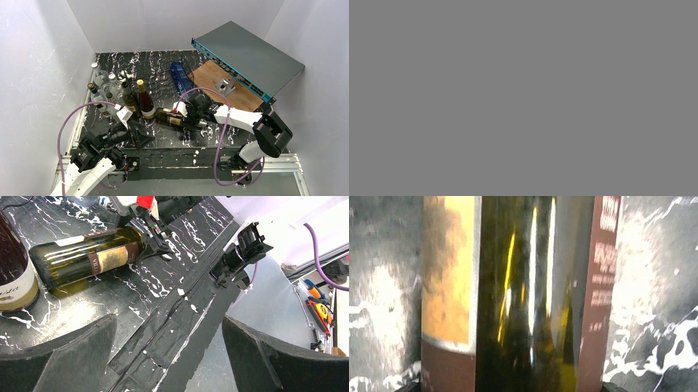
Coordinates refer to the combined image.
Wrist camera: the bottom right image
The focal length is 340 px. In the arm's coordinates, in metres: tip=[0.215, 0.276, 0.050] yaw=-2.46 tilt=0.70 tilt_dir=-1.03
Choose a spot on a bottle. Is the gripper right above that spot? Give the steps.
Bottle: pixel (511, 348)
Where the gripper would land: (510, 387)
Offset right in the image ≈ -0.004 m
Offset up in the image ≈ 0.025 m
Image right, in the arm's axes = (cos(yaw), sin(yaw)) = (cos(-2.46), sin(-2.46)) = (-0.777, -0.630)
Image up, in the arm's axes = (-sin(yaw), cos(yaw)) = (0.630, -0.777)
Move = offset right × image right + offset up × image up = -0.004 × (-0.777, -0.630) + 0.025 × (0.630, -0.777) = (0.019, -0.017) m
Target = tip + move = (0.215, 0.276) + (0.019, -0.017) = (0.234, 0.259) m
Length of the move = √(0.019² + (-0.017)²) = 0.025 m
Lined up (within 0.02 m)? 0.025 ≥ 0.02, so no
